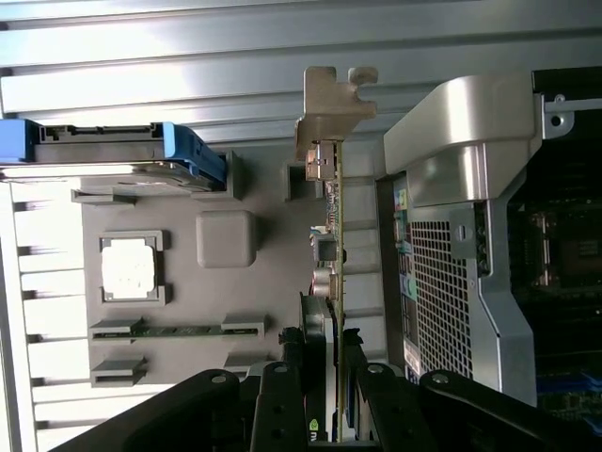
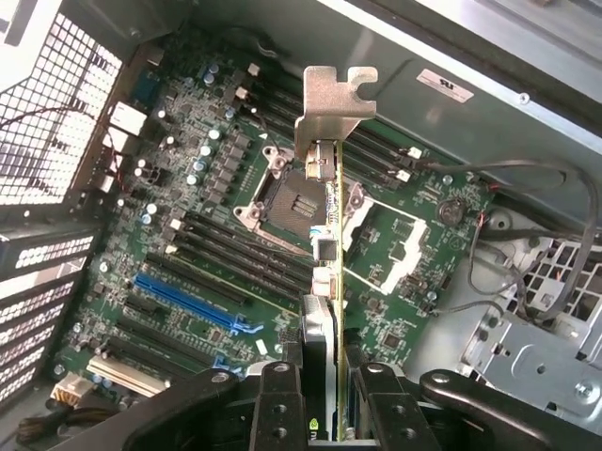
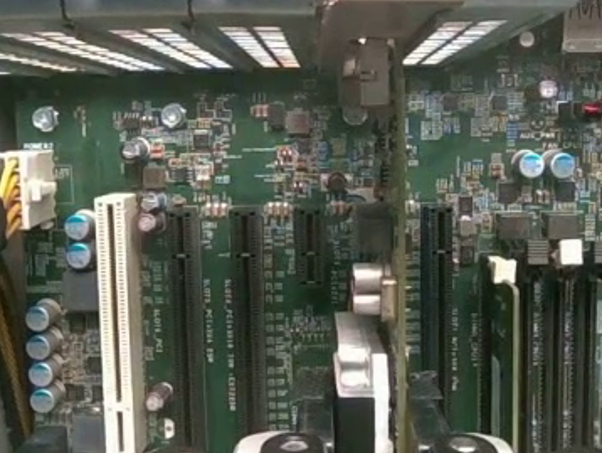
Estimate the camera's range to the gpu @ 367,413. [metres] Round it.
roughly 0.14 m
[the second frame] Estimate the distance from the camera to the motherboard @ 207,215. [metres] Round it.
roughly 0.31 m
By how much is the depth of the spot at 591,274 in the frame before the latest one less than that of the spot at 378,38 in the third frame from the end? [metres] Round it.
0.06 m
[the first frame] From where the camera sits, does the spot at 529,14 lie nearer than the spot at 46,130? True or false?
false
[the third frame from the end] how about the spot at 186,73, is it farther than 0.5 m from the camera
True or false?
false
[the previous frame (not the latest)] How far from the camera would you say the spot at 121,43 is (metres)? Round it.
roughly 0.24 m
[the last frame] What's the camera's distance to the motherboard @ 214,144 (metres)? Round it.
roughly 0.21 m
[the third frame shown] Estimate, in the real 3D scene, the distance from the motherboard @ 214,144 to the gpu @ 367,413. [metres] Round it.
roughly 0.11 m
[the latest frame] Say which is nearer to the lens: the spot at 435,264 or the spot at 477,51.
the spot at 477,51
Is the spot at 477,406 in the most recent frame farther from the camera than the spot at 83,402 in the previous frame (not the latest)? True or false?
false
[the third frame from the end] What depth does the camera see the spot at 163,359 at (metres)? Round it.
roughly 0.33 m
